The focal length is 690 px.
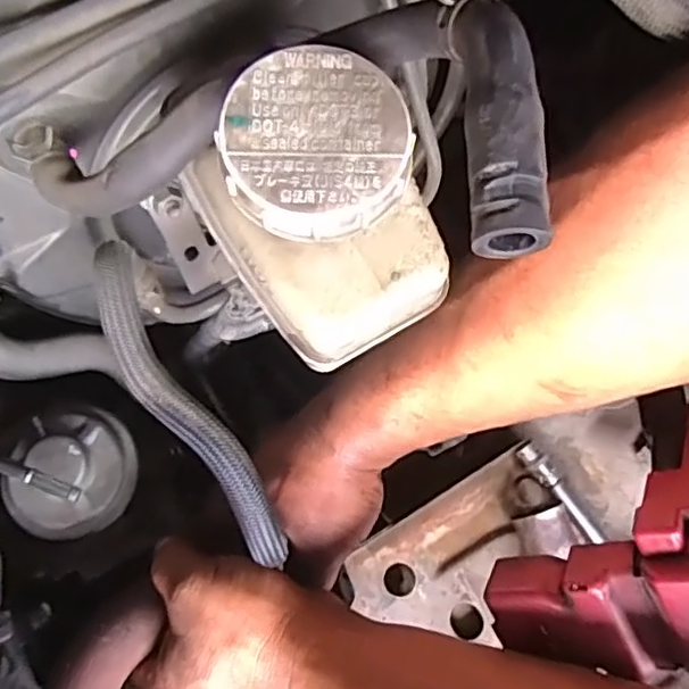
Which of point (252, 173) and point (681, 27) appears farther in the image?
point (681, 27)

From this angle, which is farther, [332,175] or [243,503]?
[243,503]

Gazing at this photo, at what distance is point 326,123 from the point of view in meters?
0.194

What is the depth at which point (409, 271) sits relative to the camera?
0.726 ft

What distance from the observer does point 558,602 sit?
27.6 cm

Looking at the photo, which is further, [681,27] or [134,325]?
[134,325]

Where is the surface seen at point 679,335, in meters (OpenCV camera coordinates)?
(0.121, -0.003, 0.249)

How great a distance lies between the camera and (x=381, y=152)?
193mm

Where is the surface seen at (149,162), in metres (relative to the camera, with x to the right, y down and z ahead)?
(-0.064, -0.060, 0.225)

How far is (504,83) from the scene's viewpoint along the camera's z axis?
148mm

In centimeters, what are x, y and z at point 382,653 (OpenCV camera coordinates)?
(1.7, 13.5, 30.2)

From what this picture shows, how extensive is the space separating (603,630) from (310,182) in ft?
0.688

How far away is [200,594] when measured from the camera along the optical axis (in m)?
0.322

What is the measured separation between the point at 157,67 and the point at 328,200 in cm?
12.2

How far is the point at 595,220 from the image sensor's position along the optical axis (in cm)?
23.4

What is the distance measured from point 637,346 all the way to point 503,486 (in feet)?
0.710

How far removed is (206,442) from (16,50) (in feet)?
0.493

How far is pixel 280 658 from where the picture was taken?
31.0 centimetres

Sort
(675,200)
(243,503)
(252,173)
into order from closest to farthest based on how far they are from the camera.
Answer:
(252,173) < (675,200) < (243,503)

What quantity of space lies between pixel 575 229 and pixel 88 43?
0.177 meters

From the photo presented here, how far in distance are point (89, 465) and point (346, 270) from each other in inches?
9.64

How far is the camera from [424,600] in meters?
0.426

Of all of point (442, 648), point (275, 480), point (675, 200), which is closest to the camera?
point (675, 200)
